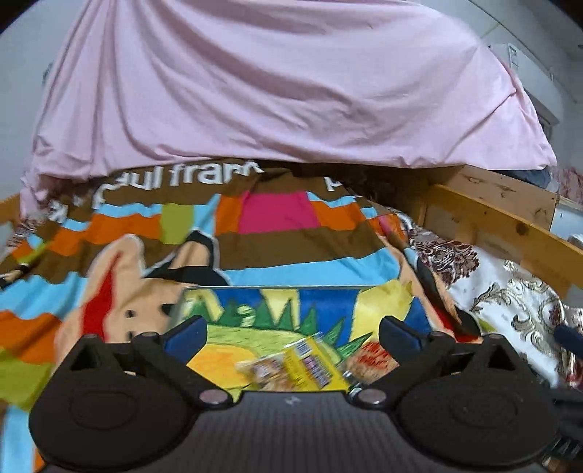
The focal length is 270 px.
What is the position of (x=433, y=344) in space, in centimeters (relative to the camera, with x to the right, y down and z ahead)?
(5.0, 3.3, 8.4)

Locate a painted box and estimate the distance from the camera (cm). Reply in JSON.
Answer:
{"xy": [277, 291], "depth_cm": 40.4}

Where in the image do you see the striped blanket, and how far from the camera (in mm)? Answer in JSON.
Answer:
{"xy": [280, 243], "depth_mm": 473}

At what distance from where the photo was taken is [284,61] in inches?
19.81

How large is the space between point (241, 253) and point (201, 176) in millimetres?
197

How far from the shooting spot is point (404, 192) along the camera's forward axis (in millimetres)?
732

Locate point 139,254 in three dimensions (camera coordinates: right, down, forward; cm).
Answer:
(-24.5, 0.3, 38.0)

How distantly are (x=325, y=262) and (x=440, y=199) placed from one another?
0.373 meters

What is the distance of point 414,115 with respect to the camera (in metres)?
0.521

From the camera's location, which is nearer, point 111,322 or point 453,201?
point 111,322

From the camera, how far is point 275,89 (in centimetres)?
52.8

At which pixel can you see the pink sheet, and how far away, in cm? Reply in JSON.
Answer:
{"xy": [277, 83], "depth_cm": 51.9}

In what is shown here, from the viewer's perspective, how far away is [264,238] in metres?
0.471

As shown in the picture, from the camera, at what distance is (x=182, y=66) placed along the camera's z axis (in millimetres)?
531

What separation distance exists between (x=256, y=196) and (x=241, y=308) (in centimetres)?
22.8

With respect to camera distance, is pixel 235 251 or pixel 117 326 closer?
pixel 117 326

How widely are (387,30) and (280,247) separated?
0.585 m

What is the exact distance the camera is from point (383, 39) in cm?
46.3

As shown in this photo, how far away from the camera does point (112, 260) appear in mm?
364

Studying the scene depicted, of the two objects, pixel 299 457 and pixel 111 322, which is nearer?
pixel 299 457
